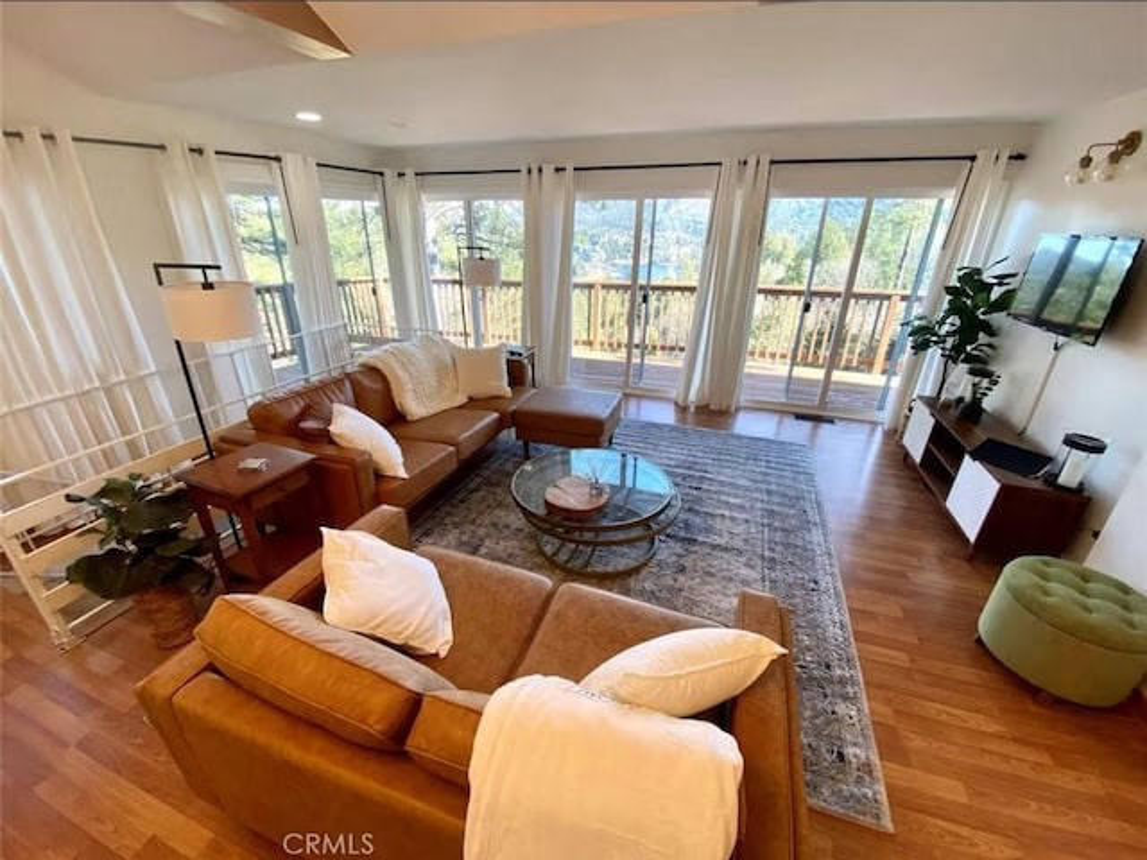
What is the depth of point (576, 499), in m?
2.277
